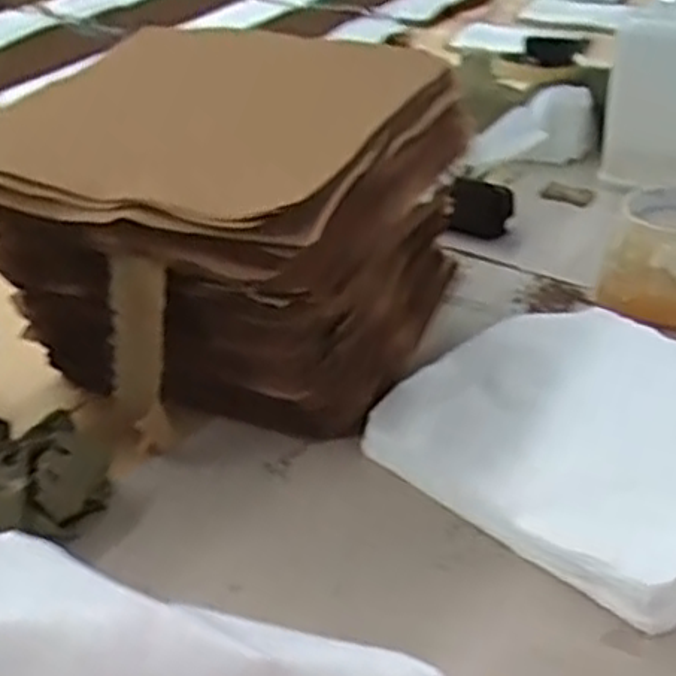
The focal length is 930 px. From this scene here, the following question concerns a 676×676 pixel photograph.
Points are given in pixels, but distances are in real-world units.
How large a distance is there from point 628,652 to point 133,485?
1.022ft

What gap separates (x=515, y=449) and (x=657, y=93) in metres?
0.45

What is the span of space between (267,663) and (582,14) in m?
1.31

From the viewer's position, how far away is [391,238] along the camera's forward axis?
60.6cm

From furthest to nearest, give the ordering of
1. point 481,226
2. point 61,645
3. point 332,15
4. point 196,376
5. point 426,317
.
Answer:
point 332,15 → point 481,226 → point 426,317 → point 196,376 → point 61,645

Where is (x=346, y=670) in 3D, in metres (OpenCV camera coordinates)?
(0.003, 0.105, 0.289)

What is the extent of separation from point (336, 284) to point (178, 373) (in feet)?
0.43

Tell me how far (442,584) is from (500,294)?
316mm

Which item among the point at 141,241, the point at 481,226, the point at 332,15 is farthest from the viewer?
the point at 332,15

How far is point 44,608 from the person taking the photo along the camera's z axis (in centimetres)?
26.2

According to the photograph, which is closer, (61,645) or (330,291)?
(61,645)

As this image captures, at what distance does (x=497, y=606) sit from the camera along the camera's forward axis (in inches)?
19.31

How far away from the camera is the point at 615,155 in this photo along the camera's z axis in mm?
976

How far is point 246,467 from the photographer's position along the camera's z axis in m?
0.60

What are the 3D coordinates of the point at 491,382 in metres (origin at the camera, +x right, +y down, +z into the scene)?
(0.100, 0.029, 0.599)

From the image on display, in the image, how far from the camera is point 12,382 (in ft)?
2.22

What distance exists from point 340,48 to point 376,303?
0.17m

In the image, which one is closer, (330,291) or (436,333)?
(330,291)

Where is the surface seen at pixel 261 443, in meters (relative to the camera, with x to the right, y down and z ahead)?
(-0.051, 0.071, 0.626)

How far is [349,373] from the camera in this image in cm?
57.8

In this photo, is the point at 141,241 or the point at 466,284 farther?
the point at 466,284

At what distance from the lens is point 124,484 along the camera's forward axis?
0.59 meters

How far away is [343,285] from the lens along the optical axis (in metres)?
0.55
